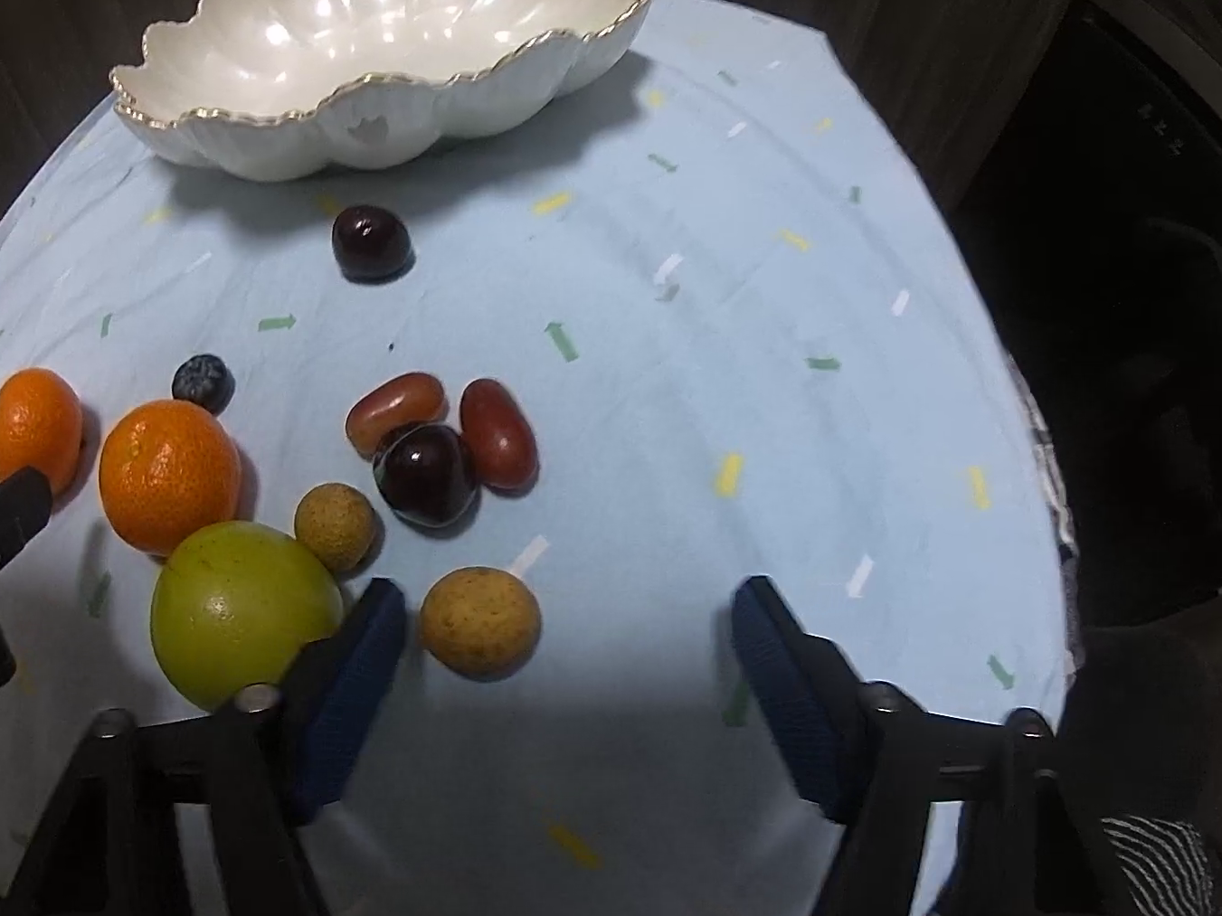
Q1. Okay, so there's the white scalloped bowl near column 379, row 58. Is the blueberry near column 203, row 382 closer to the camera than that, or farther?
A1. closer

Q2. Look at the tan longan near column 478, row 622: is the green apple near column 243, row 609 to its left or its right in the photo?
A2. left

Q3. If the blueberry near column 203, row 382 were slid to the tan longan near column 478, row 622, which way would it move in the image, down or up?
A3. down

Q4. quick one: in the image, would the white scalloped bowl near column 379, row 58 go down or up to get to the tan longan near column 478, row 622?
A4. down

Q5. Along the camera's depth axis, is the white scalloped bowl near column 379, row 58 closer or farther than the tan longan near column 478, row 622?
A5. farther

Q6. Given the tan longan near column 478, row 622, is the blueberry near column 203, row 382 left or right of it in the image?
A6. left

